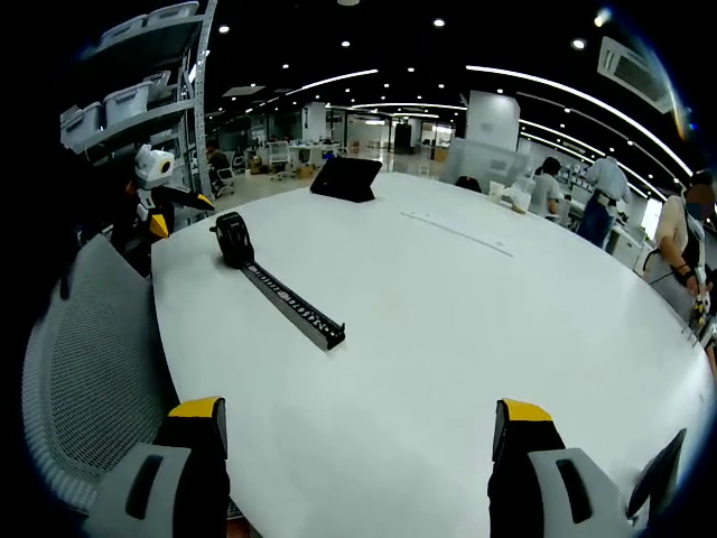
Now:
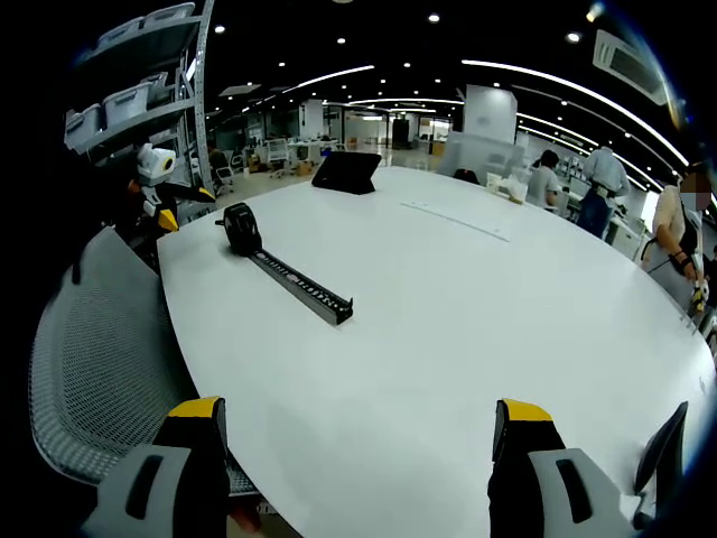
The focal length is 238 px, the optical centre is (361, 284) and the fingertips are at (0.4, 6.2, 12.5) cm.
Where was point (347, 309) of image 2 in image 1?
[338, 334]
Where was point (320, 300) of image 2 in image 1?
[311, 323]
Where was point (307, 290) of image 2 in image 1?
[298, 311]
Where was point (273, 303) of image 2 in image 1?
[264, 322]
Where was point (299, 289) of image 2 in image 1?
[290, 309]
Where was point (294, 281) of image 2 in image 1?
[284, 300]
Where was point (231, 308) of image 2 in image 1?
[220, 326]
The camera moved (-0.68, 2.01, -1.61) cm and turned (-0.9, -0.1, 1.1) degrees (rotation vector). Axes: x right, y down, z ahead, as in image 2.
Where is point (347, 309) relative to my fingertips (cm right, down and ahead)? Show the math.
Match in image 1: (338, 334)
Lens distortion: small
Without the rotation = (338, 334) rotated by (0.9, 0.1, -1.1) degrees = (339, 331)
Shift in y = 331 - 309 = 22 px
Pixels from centre = 331 - 284 = 47 px
Depth = (focal length * move down - pixels from centre * move ahead) / shift = (238 * 2.01 - 47 * (-1.61)) / 22 = (478.38 - (-75.67)) / 22 = 554.05 / 22 = 25.2 cm
Right of the camera = (x - centre x) * depth / focal length = (347 - 361) * 25.2 / 238 = -1.5 cm
Down from the camera = (y - centre y) * depth / focal length = (309 - 284) * 25.2 / 238 = 2.6 cm
Offset = (right, down, depth) - fingertips = (-1.5, 2.6, 25.2) - (0.4, 6.2, 12.5) = (-1.9, -3.6, 12.7) cm
Between the fingers? no
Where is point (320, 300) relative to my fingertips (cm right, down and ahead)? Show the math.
Match in image 1: (311, 323)
Lens distortion: small
Without the rotation = (311, 323) rotated by (0.9, 0.1, -1.1) degrees = (312, 320)
Shift in y = 320 - 300 = 20 px
Pixels from centre = 320 - 284 = 36 px
Depth = (focal length * move down - pixels from centre * move ahead) / shift = (238 * 2.01 - 36 * (-1.61)) / 20 = (478.38 - (-57.96)) / 20 = 536.34 / 20 = 26.8 cm
Right of the camera = (x - centre x) * depth / focal length = (320 - 361) * 26.8 / 238 = -4.6 cm
Down from the camera = (y - centre y) * depth / focal length = (300 - 284) * 26.8 / 238 = 1.8 cm
Offset = (right, down, depth) - fingertips = (-4.6, 1.8, 26.8) - (0.4, 6.2, 12.5) = (-5.0, -4.4, 14.3) cm
Between the fingers? no
